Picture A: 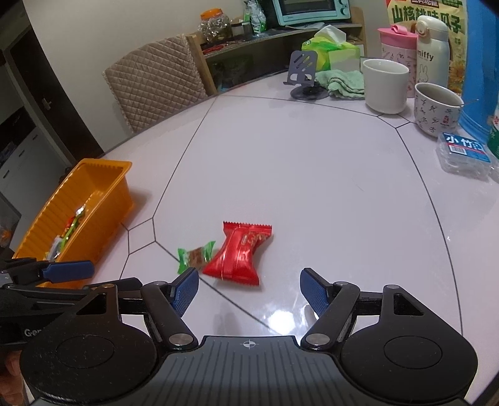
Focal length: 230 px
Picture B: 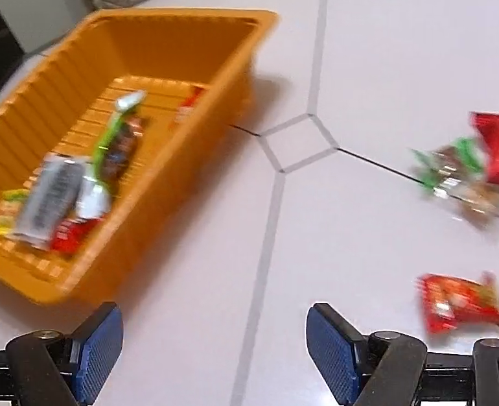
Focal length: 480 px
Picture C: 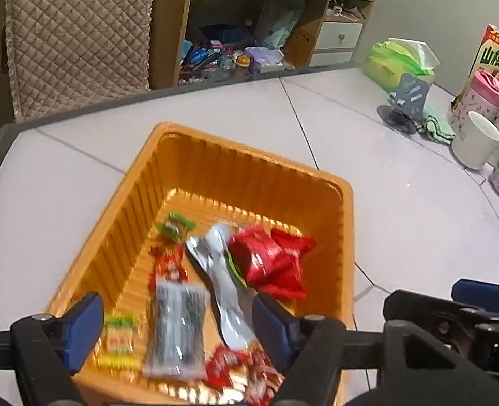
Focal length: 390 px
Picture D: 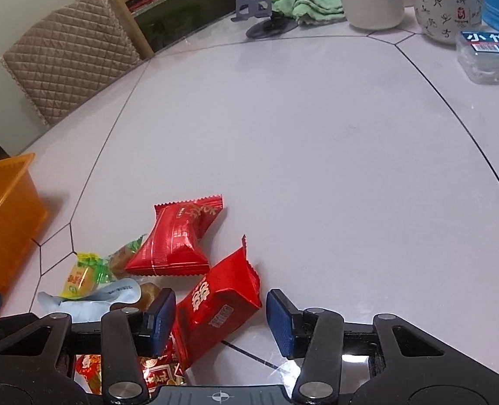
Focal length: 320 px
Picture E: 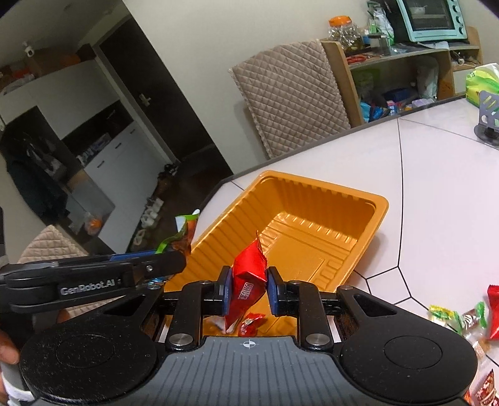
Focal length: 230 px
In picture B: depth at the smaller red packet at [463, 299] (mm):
231
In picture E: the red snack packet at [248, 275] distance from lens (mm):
127
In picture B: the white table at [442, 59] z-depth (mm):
379
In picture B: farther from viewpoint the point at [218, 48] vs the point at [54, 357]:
point at [218, 48]
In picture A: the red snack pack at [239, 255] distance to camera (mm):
205
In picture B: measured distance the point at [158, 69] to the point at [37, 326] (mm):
263
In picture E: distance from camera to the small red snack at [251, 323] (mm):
261
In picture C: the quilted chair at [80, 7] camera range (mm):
865
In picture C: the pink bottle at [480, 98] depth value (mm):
674
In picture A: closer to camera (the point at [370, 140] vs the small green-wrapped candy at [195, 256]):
small green-wrapped candy at [195, 256]
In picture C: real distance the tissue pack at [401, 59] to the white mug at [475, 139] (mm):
241
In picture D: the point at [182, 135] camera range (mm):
319
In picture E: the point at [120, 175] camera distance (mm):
2107
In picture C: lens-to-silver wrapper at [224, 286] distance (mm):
325
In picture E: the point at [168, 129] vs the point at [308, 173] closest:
point at [308, 173]
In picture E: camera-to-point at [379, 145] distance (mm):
399
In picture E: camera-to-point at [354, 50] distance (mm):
778
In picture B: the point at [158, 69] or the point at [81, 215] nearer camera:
point at [81, 215]
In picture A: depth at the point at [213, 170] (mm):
341
